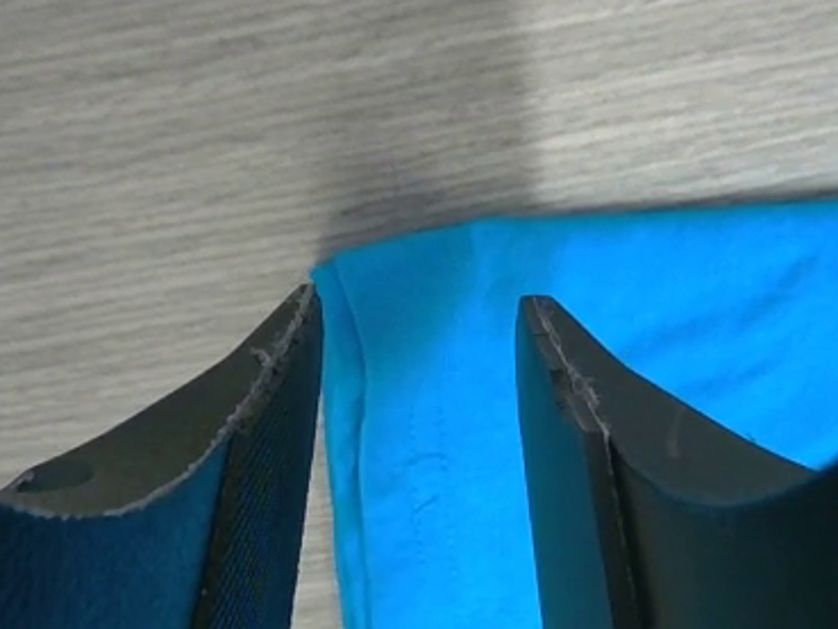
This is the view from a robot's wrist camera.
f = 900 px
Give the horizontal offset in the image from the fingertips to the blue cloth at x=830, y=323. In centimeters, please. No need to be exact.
8 centimeters right
